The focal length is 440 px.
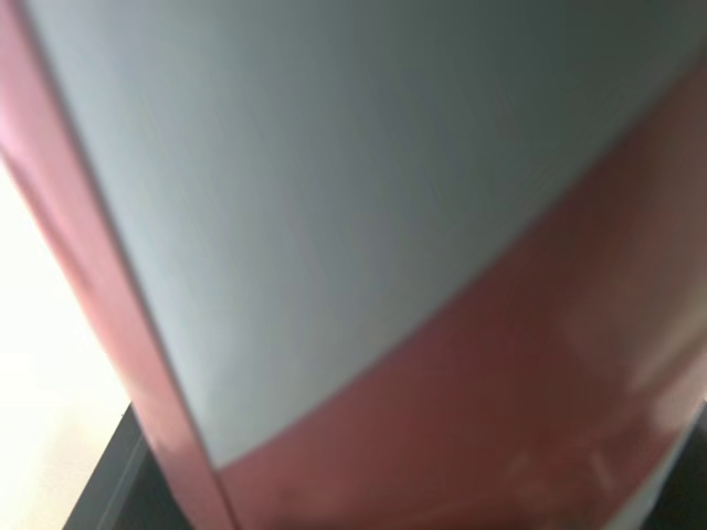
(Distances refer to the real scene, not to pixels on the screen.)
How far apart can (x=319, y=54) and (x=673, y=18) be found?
0.031 metres

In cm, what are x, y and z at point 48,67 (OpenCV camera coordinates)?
(-2.8, -1.8, 3.9)

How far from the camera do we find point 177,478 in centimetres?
5.3

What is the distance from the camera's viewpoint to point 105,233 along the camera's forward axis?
0.044m

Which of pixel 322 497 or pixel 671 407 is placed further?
pixel 671 407

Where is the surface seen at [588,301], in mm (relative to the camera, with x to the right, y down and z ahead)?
(24, 4, 44)

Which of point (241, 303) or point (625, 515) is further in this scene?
point (625, 515)

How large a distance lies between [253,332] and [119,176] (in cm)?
2.0

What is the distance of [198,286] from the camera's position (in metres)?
0.043

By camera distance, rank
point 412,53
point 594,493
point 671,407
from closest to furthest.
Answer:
1. point 412,53
2. point 594,493
3. point 671,407

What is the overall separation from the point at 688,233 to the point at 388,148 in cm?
3.4

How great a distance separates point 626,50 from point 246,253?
3.8 cm

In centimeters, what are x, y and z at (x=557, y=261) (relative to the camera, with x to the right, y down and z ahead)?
(1.9, 0.0, 4.1)

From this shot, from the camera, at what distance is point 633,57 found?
3.8 centimetres

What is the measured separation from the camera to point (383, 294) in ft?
0.134

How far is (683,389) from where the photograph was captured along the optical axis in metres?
0.078

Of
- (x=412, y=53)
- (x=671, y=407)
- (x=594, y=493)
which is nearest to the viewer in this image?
(x=412, y=53)

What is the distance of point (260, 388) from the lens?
0.146 feet

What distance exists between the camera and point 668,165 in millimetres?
43

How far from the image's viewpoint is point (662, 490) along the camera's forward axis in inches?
3.22

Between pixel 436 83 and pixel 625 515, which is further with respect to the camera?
pixel 625 515

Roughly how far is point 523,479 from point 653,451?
55 millimetres
